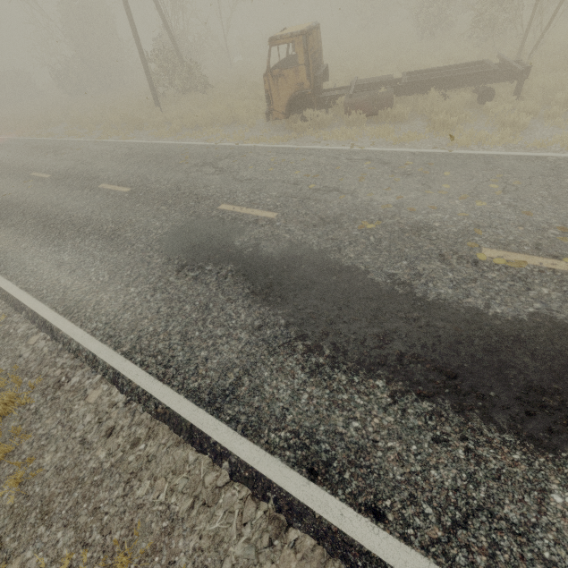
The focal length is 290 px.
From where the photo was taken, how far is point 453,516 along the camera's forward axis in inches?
87.3

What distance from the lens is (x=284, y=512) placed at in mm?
2521

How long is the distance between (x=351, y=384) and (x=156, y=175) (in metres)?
8.28

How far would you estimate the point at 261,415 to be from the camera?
9.98 ft

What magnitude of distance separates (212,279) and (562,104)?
974cm

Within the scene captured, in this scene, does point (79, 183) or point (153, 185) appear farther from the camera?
point (79, 183)

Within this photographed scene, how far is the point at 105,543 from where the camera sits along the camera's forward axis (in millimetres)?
2648

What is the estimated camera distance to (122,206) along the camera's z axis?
7354 millimetres

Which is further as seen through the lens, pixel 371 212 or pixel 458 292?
pixel 371 212

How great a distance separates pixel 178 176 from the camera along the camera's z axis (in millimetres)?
8136

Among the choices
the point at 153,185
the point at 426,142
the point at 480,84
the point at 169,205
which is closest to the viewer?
the point at 169,205

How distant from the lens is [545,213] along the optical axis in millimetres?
4328

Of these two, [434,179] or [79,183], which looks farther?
[79,183]

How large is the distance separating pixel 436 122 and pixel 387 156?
2.35 metres

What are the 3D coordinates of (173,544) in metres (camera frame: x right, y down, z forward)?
(-0.99, 2.33, 2.56)

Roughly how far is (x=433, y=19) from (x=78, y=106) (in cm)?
2597

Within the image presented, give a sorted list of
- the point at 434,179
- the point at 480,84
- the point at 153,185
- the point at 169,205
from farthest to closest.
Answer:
the point at 480,84
the point at 153,185
the point at 169,205
the point at 434,179

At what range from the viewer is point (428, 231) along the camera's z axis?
14.8 feet

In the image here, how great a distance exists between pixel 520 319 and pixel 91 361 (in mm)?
5515

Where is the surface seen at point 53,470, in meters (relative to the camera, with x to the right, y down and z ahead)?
(-2.58, 2.10, 3.20)

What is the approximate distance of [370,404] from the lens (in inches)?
113
